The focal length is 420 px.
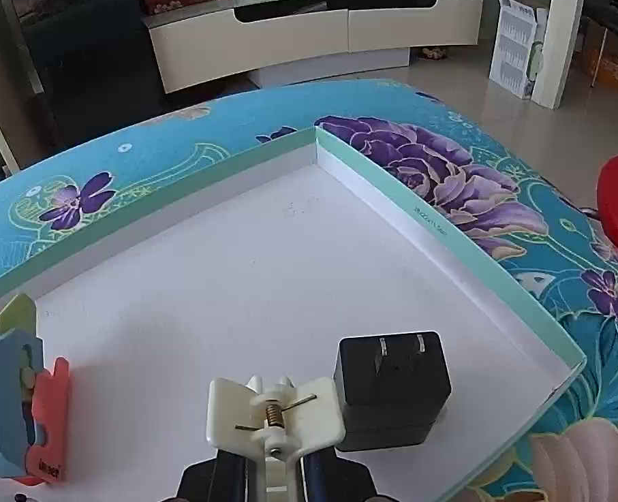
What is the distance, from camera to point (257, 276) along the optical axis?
23.6 centimetres

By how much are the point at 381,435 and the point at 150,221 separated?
0.639 feet

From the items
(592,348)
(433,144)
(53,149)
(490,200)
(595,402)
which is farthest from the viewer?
(53,149)

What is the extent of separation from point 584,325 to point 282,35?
1.291 meters

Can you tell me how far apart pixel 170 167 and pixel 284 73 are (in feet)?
3.985

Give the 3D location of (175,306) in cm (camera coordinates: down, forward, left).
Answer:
(3.0, 22.4, 7.5)

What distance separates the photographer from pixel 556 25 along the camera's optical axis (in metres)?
1.183

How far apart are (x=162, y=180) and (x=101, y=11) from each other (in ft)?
3.174

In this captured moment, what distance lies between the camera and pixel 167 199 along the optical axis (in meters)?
0.259

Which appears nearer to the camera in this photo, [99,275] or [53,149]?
[99,275]

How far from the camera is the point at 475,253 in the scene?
0.684 ft

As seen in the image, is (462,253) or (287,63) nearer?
(462,253)

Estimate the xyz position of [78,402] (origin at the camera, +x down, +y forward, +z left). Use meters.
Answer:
(0.076, 0.182, 0.120)

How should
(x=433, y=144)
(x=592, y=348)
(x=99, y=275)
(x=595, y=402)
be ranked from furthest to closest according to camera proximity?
(x=433, y=144), (x=99, y=275), (x=592, y=348), (x=595, y=402)

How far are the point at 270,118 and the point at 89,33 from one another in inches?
37.08

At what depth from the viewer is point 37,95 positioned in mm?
1218

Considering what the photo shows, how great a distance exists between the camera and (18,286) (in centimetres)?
22.1

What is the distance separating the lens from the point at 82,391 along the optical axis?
0.613ft

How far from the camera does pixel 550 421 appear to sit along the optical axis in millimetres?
165

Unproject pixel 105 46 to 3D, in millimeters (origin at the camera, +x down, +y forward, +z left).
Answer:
(-605, 982, 546)

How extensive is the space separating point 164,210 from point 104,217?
0.040 metres

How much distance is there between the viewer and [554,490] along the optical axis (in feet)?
0.459

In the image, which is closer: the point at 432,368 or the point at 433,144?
the point at 432,368
